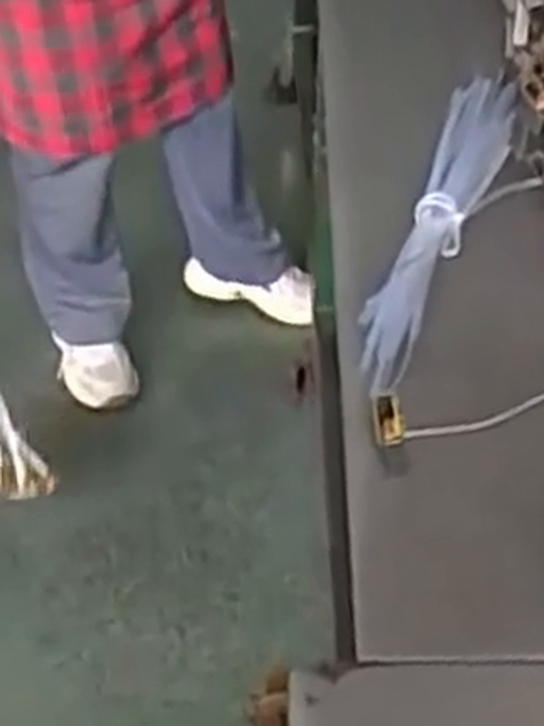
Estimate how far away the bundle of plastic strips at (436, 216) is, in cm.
88.1
